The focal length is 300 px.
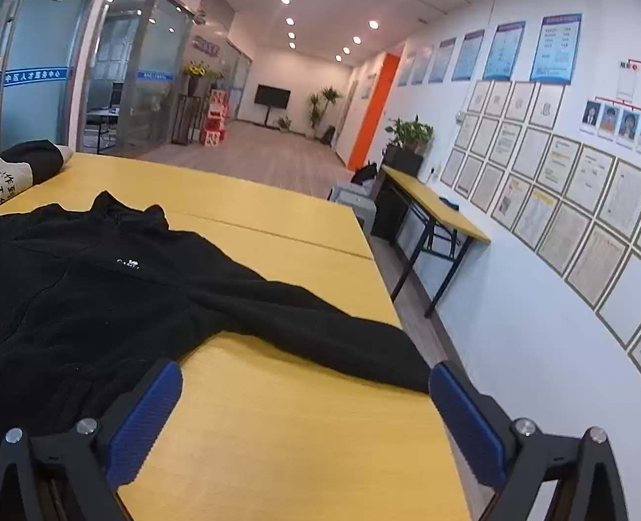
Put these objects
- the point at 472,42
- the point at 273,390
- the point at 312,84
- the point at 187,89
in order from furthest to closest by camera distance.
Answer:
1. the point at 312,84
2. the point at 187,89
3. the point at 472,42
4. the point at 273,390

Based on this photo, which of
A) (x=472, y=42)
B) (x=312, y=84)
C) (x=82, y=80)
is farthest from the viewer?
(x=312, y=84)

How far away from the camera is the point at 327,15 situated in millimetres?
4171

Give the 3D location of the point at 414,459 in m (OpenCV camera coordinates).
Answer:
(0.132, 0.265, 0.331)

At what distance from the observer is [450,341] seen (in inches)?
72.87

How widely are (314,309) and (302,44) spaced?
705.6 centimetres

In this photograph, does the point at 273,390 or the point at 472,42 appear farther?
the point at 472,42

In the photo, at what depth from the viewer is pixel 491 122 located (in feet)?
6.023

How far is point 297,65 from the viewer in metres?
5.767

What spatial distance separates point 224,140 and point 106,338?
208.48 inches

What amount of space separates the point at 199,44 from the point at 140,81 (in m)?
1.696

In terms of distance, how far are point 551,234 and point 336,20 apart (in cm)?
537.1

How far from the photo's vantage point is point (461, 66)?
7.503 ft

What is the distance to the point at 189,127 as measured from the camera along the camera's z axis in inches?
165.26

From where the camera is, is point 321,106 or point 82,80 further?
point 321,106

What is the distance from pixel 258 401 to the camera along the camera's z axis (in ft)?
1.158

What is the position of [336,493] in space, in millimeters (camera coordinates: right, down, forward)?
(22, 262, 268)

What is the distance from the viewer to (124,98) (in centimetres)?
259.0

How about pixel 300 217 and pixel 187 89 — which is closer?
pixel 300 217

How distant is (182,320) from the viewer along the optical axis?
1.273 ft

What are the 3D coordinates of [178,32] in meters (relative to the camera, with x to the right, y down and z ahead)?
(-1.884, -3.204, 2.958)

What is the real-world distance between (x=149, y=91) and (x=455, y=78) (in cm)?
357.3

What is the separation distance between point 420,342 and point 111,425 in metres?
1.992
